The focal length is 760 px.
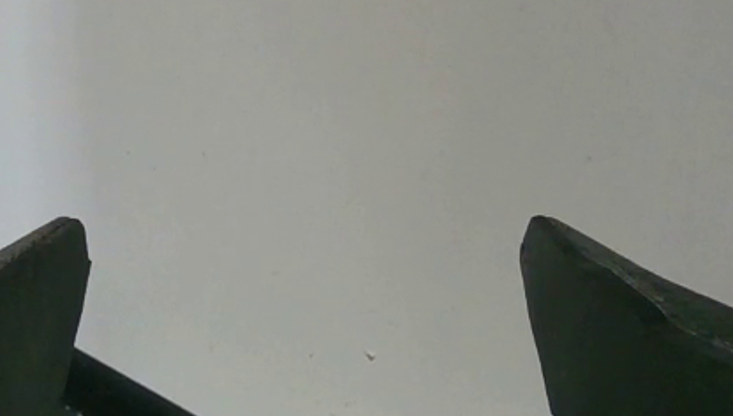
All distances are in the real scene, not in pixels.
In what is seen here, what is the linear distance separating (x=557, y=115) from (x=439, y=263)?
2.80 inches

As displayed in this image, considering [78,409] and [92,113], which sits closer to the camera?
[92,113]

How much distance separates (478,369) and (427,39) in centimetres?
11.9

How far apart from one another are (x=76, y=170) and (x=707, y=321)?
37.4 centimetres

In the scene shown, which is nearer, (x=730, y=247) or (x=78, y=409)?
(x=730, y=247)

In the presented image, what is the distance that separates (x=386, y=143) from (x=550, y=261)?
15.6 centimetres

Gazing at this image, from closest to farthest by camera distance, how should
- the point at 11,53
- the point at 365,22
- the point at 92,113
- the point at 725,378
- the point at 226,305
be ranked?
the point at 725,378 → the point at 365,22 → the point at 226,305 → the point at 92,113 → the point at 11,53

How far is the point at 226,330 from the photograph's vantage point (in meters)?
0.359

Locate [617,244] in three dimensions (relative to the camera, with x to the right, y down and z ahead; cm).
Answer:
(7.7, 1.1, 24.2)

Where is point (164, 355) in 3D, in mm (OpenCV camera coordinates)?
(-105, 75, 392)

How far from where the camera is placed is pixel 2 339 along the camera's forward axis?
0.346 ft

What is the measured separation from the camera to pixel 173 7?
33.8 cm

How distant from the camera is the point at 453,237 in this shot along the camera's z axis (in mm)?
276

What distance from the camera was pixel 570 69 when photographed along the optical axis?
0.239 metres

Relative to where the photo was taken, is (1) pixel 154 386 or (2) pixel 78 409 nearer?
(1) pixel 154 386

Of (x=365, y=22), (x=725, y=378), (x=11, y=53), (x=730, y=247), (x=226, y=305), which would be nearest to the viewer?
(x=725, y=378)

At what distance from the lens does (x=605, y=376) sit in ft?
0.367

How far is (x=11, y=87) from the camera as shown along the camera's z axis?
0.434 meters

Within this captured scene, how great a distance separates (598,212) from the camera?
0.243 metres

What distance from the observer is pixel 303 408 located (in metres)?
0.339

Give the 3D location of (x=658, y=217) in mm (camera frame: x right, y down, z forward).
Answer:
(86, 2, 233)

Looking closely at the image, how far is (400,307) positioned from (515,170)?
0.074 m

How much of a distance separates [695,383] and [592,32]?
16.5 centimetres
